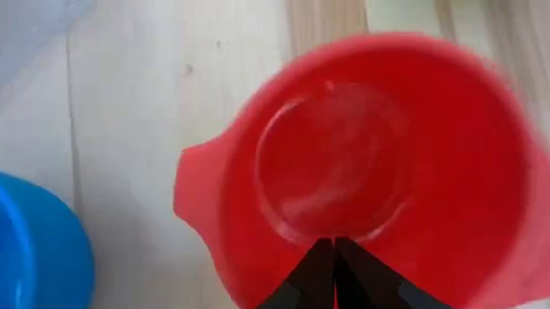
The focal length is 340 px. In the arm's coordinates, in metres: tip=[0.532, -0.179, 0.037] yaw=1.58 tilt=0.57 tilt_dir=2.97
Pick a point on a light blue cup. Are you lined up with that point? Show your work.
Light blue cup: pixel (27, 269)
Where the gripper would land: (316, 256)
Error right in the image: about -0.081 m
Error up in the image: about -0.005 m
Image right, in the arm's axes = (cos(yaw), sin(yaw)) = (cos(1.58), sin(1.58)) = (-0.009, 1.000)
Image up, in the arm's axes = (-sin(yaw), cos(yaw)) = (-1.000, -0.009)
Move = error right * image right + error up * image up = -0.081 * (-0.009, 1.000) + (-0.005) * (-1.000, -0.009) = (0.006, -0.081) m
Target = tip + move = (0.532, -0.179) + (0.006, -0.081) = (0.538, -0.260) m
Length of the move = sqrt(0.006^2 + (-0.081)^2) = 0.081 m
Lined up (within 0.02 m)? 0.081 >= 0.02, so no
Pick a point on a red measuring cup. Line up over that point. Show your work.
Red measuring cup: pixel (378, 151)
Where the gripper would land: (316, 256)
Error right in the image: about 0.023 m
Error up in the image: about 0.041 m
Image right, in the arm's axes = (cos(yaw), sin(yaw)) = (cos(1.58), sin(1.58)) = (-0.009, 1.000)
Image up, in the arm's axes = (-sin(yaw), cos(yaw)) = (-1.000, -0.009)
Move = error right * image right + error up * image up = 0.023 * (-0.009, 1.000) + 0.041 * (-1.000, -0.009) = (-0.041, 0.023) m
Target = tip + move = (0.532, -0.179) + (-0.041, 0.023) = (0.491, -0.156) m
Length of the move = sqrt((-0.041)^2 + 0.023^2) = 0.047 m
Lined up before moving (within 0.02 m)? 0.047 >= 0.02, so no
